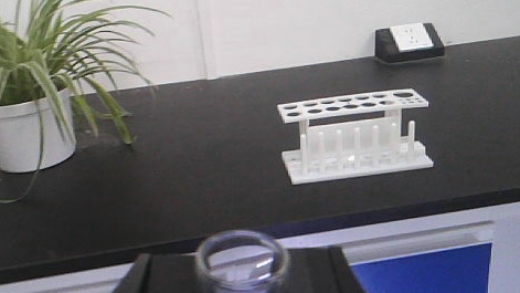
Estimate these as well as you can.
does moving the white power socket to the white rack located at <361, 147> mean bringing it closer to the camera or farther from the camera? closer
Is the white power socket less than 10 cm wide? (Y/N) Y
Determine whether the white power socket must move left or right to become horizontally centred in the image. left
